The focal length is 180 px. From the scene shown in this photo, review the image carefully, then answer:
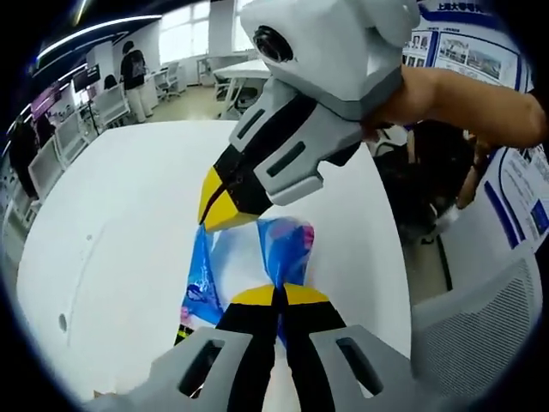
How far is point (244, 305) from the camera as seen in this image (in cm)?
8.1

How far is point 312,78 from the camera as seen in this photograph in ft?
0.215

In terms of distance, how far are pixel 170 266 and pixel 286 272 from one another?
190mm

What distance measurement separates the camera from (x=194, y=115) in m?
2.362

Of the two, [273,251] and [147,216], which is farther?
[147,216]

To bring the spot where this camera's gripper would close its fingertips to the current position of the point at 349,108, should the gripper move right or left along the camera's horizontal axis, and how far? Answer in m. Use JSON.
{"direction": "right", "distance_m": 0.033}

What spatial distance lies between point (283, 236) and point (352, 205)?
23.0cm

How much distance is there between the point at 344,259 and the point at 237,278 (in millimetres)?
152

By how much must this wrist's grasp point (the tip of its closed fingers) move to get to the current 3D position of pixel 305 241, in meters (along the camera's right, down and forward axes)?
(0.021, -0.022, 0.008)

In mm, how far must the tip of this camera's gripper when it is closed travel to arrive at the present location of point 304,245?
29

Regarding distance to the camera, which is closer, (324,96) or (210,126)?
(324,96)

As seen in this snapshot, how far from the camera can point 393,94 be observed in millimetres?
75

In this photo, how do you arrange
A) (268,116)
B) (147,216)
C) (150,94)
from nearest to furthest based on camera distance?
1. (268,116)
2. (147,216)
3. (150,94)

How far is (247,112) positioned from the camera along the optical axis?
11.9 cm

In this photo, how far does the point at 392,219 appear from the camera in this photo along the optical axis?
11.85 inches

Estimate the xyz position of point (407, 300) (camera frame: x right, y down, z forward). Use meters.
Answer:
(0.196, 0.149, 0.197)

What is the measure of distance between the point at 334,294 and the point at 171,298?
0.702ft

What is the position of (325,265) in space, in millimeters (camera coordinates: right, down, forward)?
(62, 86, 236)

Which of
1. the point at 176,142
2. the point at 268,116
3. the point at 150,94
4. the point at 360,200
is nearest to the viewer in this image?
the point at 268,116

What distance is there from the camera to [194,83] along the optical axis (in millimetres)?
3569

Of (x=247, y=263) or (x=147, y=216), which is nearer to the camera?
(x=247, y=263)

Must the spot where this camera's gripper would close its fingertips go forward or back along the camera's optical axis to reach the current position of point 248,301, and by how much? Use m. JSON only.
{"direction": "back", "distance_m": 0.039}

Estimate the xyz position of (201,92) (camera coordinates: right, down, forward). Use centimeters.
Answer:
(-183.8, -257.7, 331.3)

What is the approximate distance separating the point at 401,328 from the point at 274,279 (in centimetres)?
22.7

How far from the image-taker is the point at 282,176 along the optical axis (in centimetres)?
9.7

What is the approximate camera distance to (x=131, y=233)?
23.2 cm

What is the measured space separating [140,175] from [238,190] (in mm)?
373
